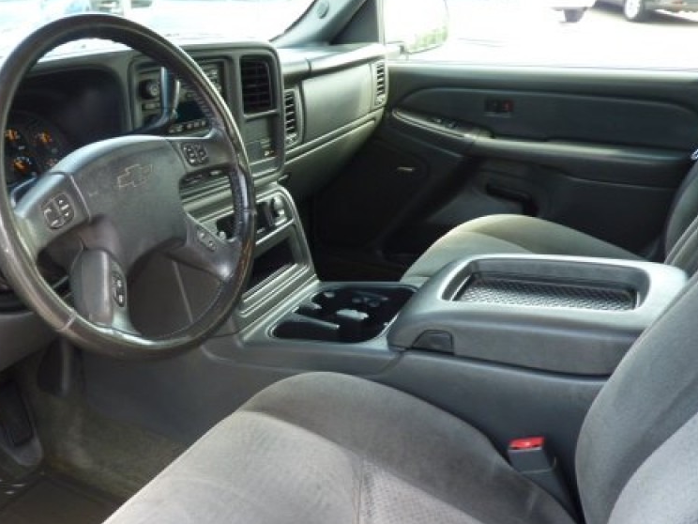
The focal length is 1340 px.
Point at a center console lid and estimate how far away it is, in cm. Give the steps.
Location: (538, 309)
Endpoints: (391, 327), (671, 300)
Apparent size = √((671 − 391)² + (327 − 300)²) = 281 px
True size ≈ 35.4 cm
Depth = focal length × true size ÷ apparent size = 1340 × 35.4 ÷ 281 = 168.8 cm
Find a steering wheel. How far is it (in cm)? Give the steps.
Location: (113, 202)
Endpoints: (53, 23), (167, 354)
Apparent size = √((167 − 53)² + (354 − 23)²) = 350 px
True size ≈ 39.5 cm
Depth = focal length × true size ÷ apparent size = 1340 × 39.5 ÷ 350 = 151.2 cm
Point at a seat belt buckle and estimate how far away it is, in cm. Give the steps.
Location: (540, 468)
Endpoints: (514, 439), (577, 518)
Apparent size = √((577 − 514)² + (518 − 439)²) = 101 px
True size ≈ 11.5 cm
Depth = focal length × true size ÷ apparent size = 1340 × 11.5 ÷ 101 = 152.6 cm
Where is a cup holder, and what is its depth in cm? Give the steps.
Location: (344, 314)
Endpoints: (272, 331), (415, 292)
Apparent size = √((415 − 272)² + (331 − 292)²) = 148 px
True size ≈ 21.5 cm
Depth = focal length × true size ÷ apparent size = 1340 × 21.5 ÷ 148 = 194.7 cm
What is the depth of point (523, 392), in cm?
160.9
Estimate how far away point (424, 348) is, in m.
1.695
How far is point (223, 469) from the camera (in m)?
1.475
